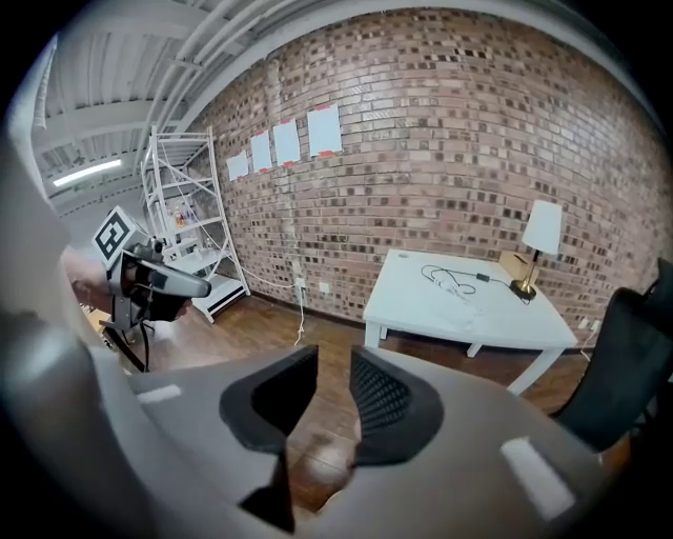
1. How far away does the white table at (421,306) sit from the point where this was shot (inches)? Roughly is fine. Digits only.
19
2. Camera-wise, the surface at (473,338) or the surface at (230,334), which is closer?
surface at (473,338)
3. Along the viewing direction, how far away is the surface at (305,142) (inches)? Roughly is fine. Digits only.
34
4. Depth reading at the surface at (373,363) (inches)? Roughly is fine. Digits only.
3
5. For my depth test, please say which of the surface at (394,275) and the surface at (364,391) is the farther object.
surface at (394,275)
6. Tell me the distance between the camera and the surface at (258,160). Measure in inches. Roughly is fine. Digits only.
41
